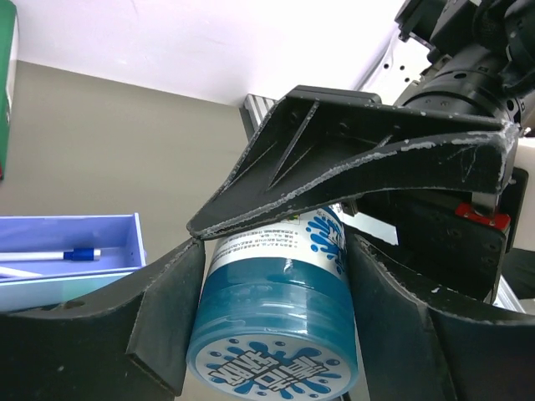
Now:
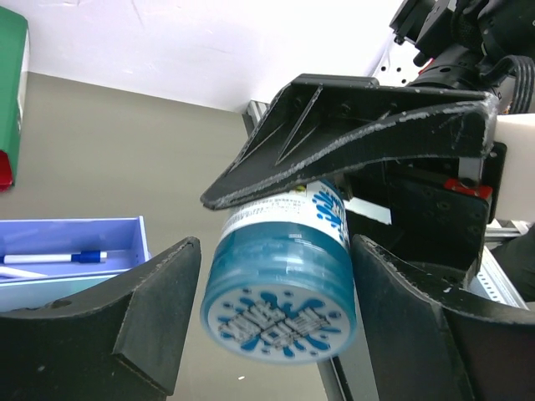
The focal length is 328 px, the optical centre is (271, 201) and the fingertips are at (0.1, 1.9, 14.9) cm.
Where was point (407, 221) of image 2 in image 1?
[415, 244]
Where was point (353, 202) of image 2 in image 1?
[357, 217]
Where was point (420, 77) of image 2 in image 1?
[429, 84]
